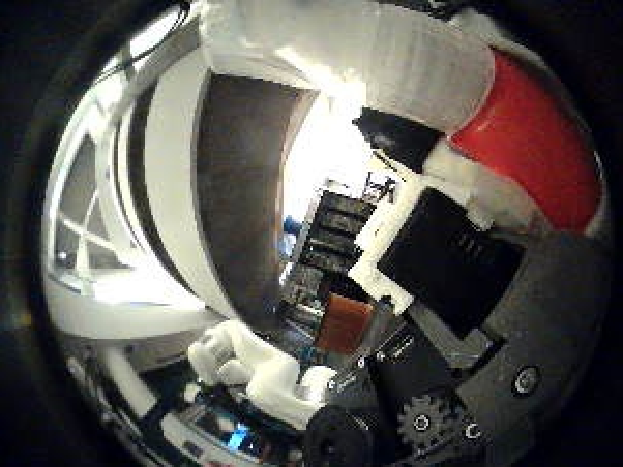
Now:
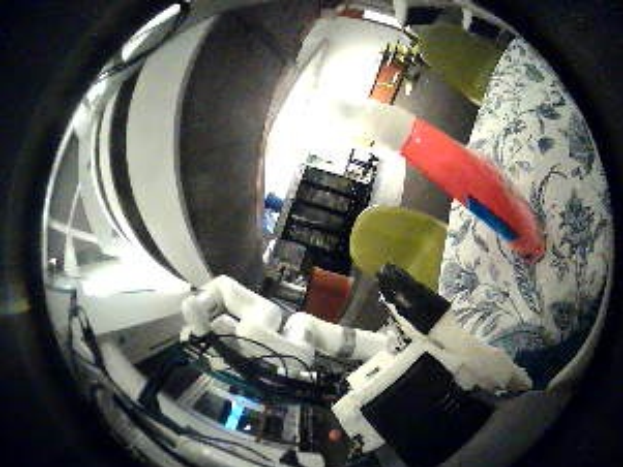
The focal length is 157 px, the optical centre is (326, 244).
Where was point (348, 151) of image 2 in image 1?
[365, 175]
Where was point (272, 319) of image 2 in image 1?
[288, 377]
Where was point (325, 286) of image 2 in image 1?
[343, 314]
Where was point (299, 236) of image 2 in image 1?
[316, 261]
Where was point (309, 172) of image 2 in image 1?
[327, 196]
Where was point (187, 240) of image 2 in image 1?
[203, 262]
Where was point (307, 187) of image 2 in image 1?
[325, 211]
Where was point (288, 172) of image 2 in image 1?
[307, 199]
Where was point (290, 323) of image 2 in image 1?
[308, 379]
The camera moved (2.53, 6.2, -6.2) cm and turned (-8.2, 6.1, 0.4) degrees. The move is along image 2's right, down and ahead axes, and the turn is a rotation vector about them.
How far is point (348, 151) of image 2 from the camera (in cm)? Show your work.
In image 1: (365, 175)
Lens distortion: too large to triangulate
Depth by eye: about 373.7 cm
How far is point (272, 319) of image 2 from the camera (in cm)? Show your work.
In image 1: (288, 377)
Lens distortion: too large to triangulate
Depth by eye: about 37.1 cm
